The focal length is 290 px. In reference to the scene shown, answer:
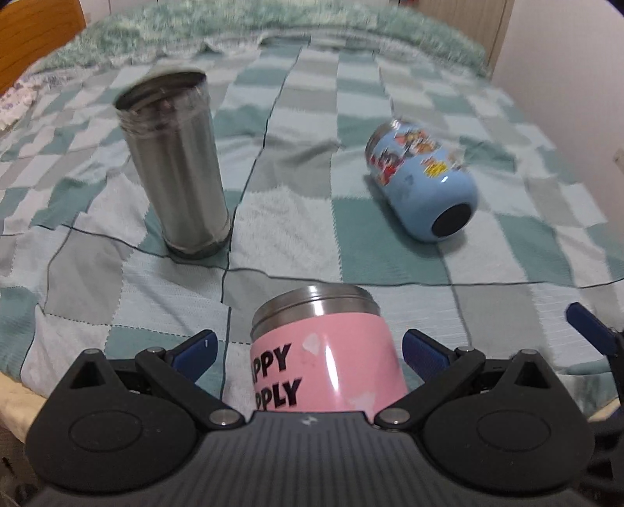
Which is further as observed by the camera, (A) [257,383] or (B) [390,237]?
(B) [390,237]

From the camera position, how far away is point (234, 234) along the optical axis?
10.17 inches

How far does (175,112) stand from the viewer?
0.461 feet

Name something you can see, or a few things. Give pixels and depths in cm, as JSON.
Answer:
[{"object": "pink cup", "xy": [325, 368], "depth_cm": 11.9}]

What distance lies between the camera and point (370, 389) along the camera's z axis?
0.377 ft

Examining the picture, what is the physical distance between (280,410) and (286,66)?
64.4 centimetres

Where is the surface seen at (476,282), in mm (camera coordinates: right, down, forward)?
(156, 21, 243)

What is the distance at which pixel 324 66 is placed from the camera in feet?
1.83

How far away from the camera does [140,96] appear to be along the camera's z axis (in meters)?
0.14

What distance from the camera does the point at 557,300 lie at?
0.23m

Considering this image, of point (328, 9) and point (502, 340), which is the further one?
point (328, 9)

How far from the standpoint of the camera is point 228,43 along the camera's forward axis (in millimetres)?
630

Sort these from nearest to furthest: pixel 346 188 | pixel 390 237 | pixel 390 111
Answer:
pixel 390 237
pixel 346 188
pixel 390 111

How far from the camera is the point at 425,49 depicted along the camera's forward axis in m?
0.68

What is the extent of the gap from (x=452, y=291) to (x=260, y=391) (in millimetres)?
188

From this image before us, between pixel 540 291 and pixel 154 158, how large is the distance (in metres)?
0.36

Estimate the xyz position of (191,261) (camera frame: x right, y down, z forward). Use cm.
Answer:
(-10.3, 0.1, 23.7)

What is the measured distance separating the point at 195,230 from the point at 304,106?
0.987ft
